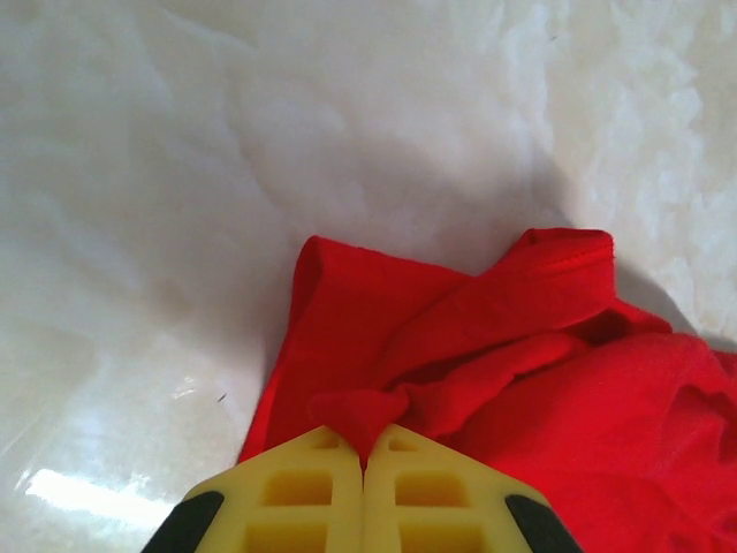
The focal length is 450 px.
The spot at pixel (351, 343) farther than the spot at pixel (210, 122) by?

Compared with the spot at pixel (210, 122), the spot at pixel (351, 343) is farther from the lens by 2.3 cm.

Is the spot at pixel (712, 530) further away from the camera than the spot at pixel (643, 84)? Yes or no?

yes

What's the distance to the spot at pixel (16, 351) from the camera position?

The distance from the camera to the spot at pixel (16, 351) is 10.3 cm.

